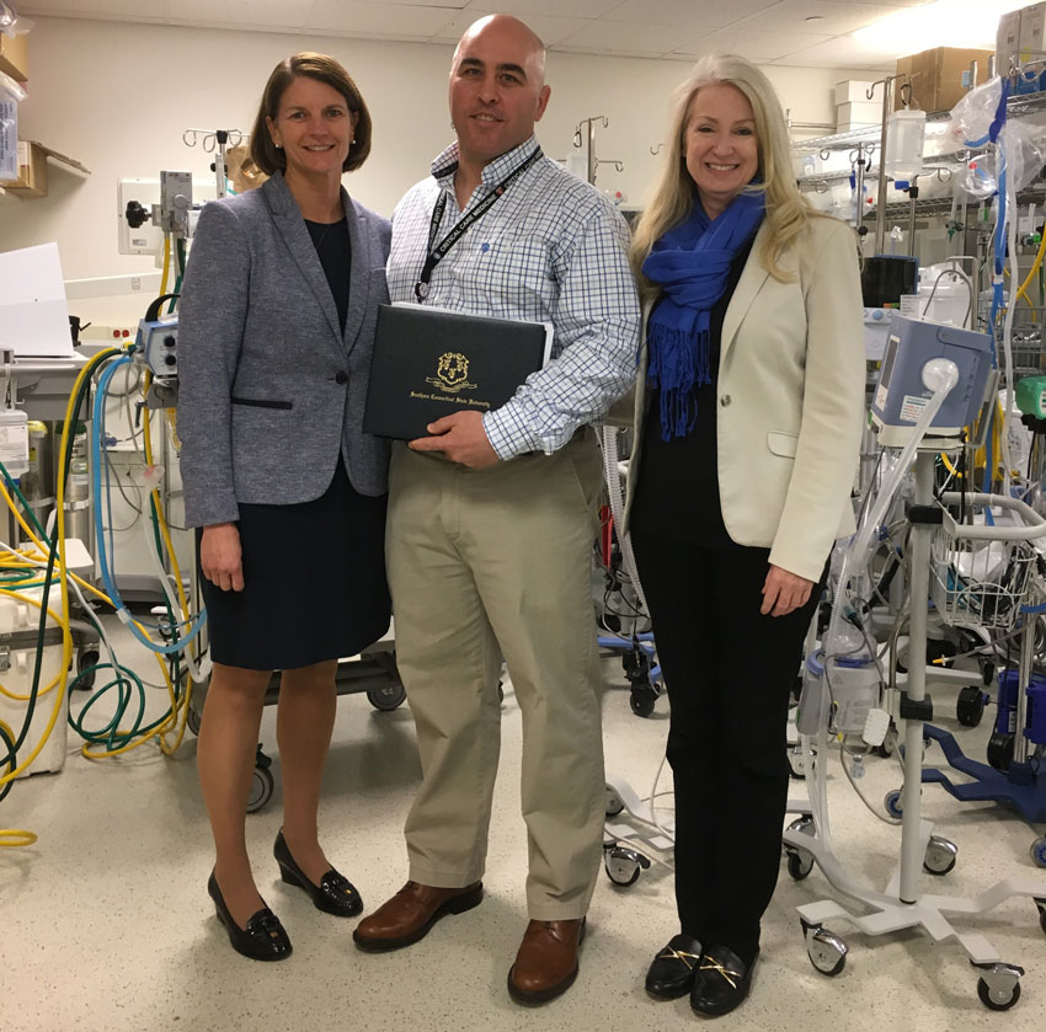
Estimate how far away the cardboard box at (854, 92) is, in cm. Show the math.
Edge pixels: (834, 94), (873, 89)
True size ~ 25.3 cm
Size in the image = sqrt((873 - 834)**2 + (94 - 89)**2) = 39 px
Focal length ~ 1060 px
Distance from the camera = focal length * true size / size in the image = 1060 * 25.3 / 39 = 687.6 cm
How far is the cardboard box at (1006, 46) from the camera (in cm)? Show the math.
Edge pixels: (1010, 11), (1006, 75)
True size ~ 19.9 cm
Size in the image = sqrt((1010 - 1006)**2 + (75 - 11)**2) = 64 px
Distance from the camera = focal length * true size / size in the image = 1060 * 19.9 / 64 = 329.6 cm
